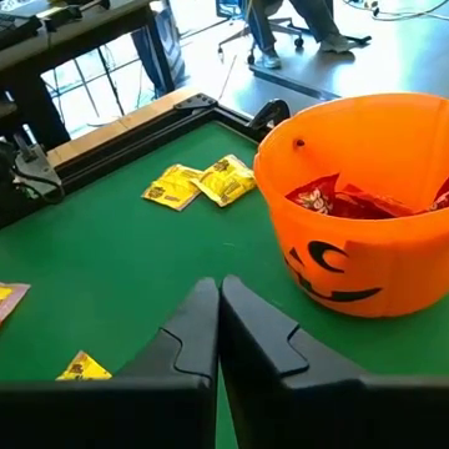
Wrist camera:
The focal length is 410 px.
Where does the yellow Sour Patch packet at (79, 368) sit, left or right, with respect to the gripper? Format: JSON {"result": "left"}
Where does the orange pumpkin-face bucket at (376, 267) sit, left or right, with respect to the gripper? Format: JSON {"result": "right"}
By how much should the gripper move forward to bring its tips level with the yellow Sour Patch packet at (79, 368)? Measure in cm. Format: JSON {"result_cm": 21.4}
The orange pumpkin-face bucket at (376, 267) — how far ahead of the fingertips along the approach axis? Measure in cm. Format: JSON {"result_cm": 15.7}
